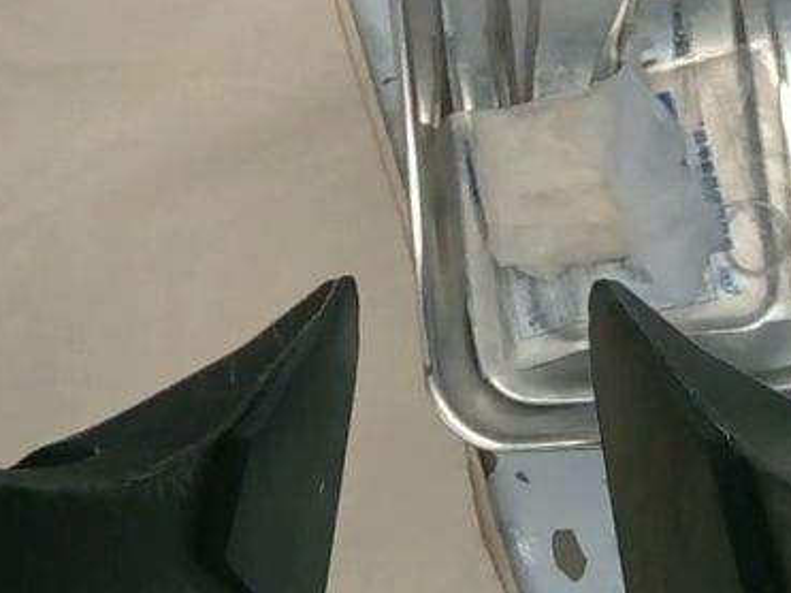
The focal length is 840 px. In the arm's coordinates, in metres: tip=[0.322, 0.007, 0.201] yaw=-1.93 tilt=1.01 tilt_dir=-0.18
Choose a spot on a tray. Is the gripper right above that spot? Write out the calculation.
Tray: at (412, 58)
Going straight down, the gripper lands at: (607, 295)
Error right in the image ≈ -0.069 m
Error up in the image ≈ 0.090 m
Image right, in the arm's axes = (cos(yaw), sin(yaw)) = (cos(-1.93), sin(-1.93)) = (-0.352, -0.936)
Image up, in the arm's axes = (-sin(yaw), cos(yaw)) = (0.936, -0.352)
Move = error right × image right + error up × image up = -0.069 × (-0.352, -0.936) + 0.090 × (0.936, -0.352) = (0.109, 0.033) m
Goal = tip + move = (0.322, 0.007) + (0.109, 0.033) = (0.431, 0.040) m
Distance to move = √(0.109² + 0.033²) = 0.114 m
Lined up (within 0.02 m)? 0.114 ≥ 0.02, so no
